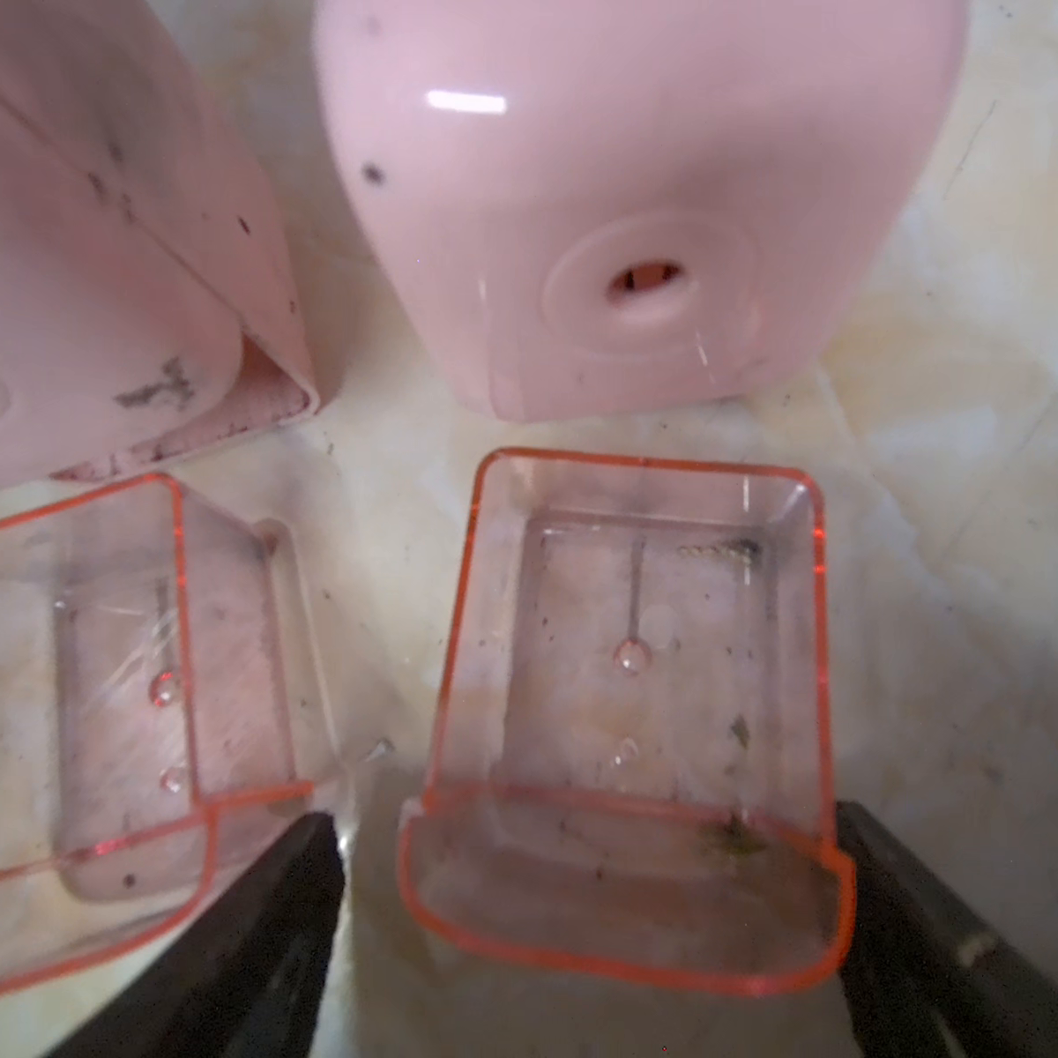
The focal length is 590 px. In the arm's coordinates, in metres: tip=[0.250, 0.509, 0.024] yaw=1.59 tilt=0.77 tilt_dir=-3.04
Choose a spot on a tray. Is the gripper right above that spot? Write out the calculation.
Tray: pixel (622, 695)
Going straight down, the gripper lands at: (581, 849)
Error right in the image ≈ 0.007 m
Error up in the image ≈ 0.024 m
Image right, in the arm's axes = (cos(yaw), sin(yaw)) = (cos(1.59), sin(1.59)) = (-0.019, 1.000)
Image up, in the arm's axes = (-sin(yaw), cos(yaw)) = (-1.000, -0.019)
Move = error right × image right + error up × image up = 0.007 × (-0.019, 1.000) + 0.024 × (-1.000, -0.019) = (-0.024, 0.007) m
Goal = tip + move = (0.250, 0.509) + (-0.024, 0.007) = (0.226, 0.516) m
Distance to move = √((-0.024)² + 0.007²) = 0.025 m
Lined up (within 0.02 m)? 0.025 ≥ 0.02, so no
